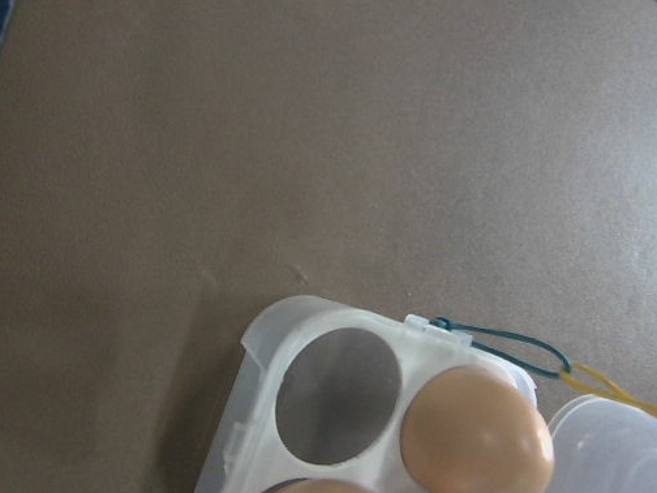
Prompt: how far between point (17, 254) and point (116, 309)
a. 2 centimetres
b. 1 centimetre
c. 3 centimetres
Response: c

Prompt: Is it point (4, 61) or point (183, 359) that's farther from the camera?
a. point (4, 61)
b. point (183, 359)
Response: b

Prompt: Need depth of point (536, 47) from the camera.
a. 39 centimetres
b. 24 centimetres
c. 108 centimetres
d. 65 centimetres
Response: b

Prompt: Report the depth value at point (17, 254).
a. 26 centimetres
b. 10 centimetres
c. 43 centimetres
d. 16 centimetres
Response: d

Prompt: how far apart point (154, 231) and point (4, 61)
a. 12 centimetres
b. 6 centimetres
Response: b

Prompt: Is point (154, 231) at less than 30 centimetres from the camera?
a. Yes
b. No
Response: a

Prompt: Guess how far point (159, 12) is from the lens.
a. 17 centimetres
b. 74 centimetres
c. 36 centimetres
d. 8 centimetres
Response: a

